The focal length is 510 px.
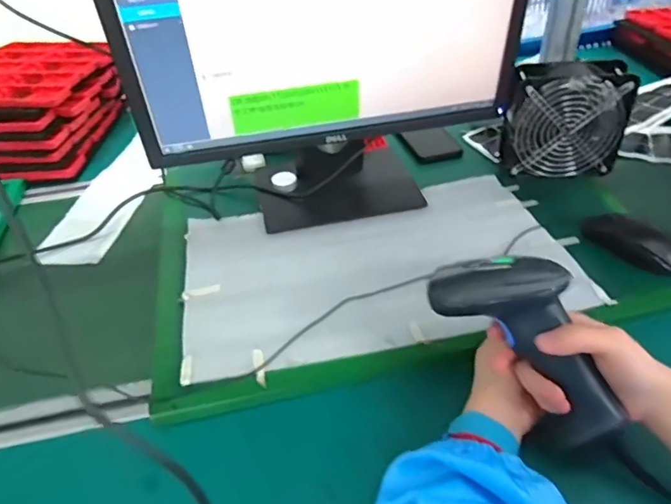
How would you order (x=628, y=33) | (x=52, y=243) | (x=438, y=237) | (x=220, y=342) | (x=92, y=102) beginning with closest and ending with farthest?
1. (x=220, y=342)
2. (x=438, y=237)
3. (x=52, y=243)
4. (x=92, y=102)
5. (x=628, y=33)

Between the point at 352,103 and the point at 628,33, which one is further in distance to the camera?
the point at 628,33

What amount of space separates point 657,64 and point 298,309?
3.517 ft

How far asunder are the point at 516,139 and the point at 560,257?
0.682 ft

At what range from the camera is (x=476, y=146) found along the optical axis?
81.4 cm

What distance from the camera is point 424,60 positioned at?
0.694m

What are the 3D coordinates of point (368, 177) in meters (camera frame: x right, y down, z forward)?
(0.048, -0.108, 0.745)

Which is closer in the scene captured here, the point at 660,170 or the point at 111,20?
the point at 111,20

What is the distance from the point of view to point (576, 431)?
41.3 centimetres

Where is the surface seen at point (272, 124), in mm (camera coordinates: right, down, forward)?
(-78, -157, 633)

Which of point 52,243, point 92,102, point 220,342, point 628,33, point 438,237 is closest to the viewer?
point 220,342

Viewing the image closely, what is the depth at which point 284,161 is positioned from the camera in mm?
772

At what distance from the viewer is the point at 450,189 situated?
722 mm

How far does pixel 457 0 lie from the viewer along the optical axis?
2.079ft

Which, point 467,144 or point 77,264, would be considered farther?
point 467,144

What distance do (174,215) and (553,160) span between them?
0.528 metres

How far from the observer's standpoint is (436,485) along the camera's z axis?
1.165 feet

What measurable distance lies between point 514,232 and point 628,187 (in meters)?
0.284

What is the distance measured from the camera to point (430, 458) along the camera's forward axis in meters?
0.372

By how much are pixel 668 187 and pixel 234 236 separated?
652mm

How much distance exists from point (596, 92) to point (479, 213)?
8.71 inches

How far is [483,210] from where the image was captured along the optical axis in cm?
67.3

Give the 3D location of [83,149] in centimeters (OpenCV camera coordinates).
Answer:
(-44.2, -18.0, 89.7)
